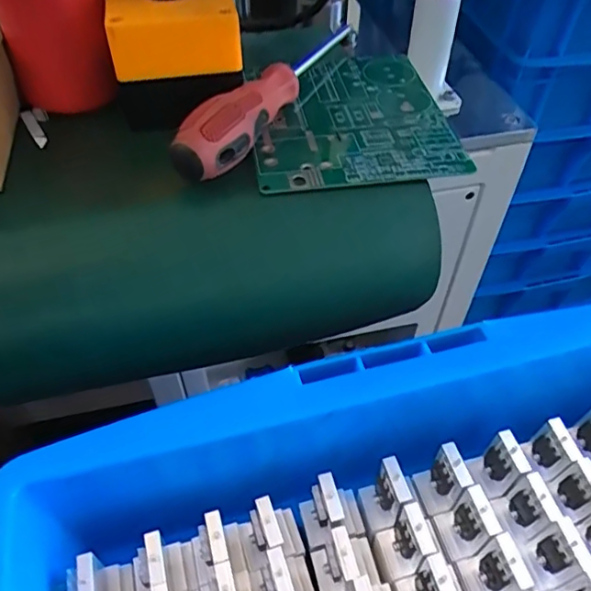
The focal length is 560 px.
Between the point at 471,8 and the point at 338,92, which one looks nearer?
the point at 338,92

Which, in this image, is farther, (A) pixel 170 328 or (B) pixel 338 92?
(B) pixel 338 92

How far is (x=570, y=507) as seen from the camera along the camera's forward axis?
0.309 metres

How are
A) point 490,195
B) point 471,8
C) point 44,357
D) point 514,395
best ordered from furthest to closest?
point 471,8
point 490,195
point 514,395
point 44,357

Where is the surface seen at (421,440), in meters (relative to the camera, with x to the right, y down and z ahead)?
(0.076, 0.088, 0.336)

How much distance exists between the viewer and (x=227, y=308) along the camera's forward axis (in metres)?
0.328

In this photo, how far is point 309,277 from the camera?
323 mm

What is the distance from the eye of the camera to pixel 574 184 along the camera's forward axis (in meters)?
0.860

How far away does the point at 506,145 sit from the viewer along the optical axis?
0.535 m

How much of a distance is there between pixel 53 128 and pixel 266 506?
0.263m

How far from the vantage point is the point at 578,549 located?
0.273m

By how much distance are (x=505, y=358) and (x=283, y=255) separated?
13.5 centimetres

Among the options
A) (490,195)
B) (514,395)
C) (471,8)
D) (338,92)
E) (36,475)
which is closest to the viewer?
(36,475)

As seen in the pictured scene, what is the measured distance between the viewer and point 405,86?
1.227 ft

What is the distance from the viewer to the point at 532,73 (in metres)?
0.696

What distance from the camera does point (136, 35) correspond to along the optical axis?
30.8cm

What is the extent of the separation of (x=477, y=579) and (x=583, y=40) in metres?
0.655

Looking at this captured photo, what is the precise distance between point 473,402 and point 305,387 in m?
0.105

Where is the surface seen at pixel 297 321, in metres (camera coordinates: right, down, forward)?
(0.001, 0.016, 0.335)

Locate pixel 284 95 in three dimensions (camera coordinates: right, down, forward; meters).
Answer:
(-0.007, -0.121, 0.337)

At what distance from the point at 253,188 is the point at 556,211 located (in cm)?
73.6

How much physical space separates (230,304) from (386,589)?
6.91 inches

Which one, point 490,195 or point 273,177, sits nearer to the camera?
point 273,177
